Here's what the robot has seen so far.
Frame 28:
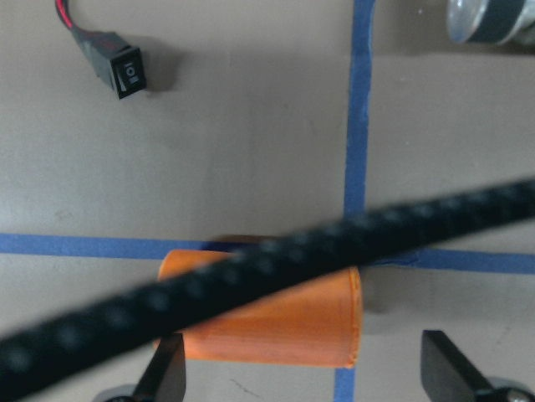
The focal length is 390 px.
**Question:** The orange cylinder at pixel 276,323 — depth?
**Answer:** approximately 6.1 inches

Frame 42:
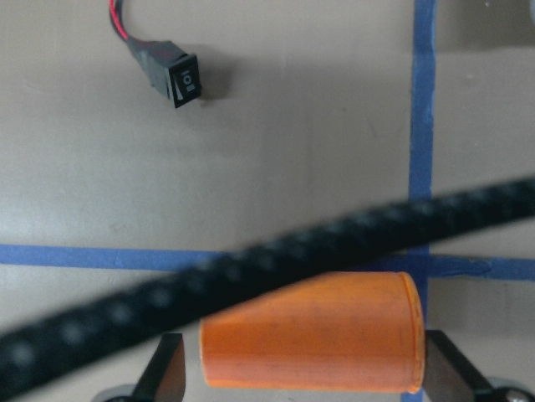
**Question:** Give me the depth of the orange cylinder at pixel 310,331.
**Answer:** approximately 5.6 inches

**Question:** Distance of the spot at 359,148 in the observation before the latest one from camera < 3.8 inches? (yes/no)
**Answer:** no

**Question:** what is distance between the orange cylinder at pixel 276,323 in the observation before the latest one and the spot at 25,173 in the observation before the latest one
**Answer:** approximately 5.7 inches

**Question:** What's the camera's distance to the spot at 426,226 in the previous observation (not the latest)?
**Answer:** approximately 7.4 inches

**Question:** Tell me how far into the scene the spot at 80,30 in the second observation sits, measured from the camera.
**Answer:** approximately 7.4 inches

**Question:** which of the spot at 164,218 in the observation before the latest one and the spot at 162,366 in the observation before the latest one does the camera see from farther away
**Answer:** the spot at 164,218 in the observation before the latest one

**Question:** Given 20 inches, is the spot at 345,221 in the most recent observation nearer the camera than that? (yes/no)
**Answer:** yes

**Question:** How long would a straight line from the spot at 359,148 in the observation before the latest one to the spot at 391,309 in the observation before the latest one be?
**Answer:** approximately 3.2 inches

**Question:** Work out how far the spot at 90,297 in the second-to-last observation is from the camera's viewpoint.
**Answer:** approximately 7.7 inches

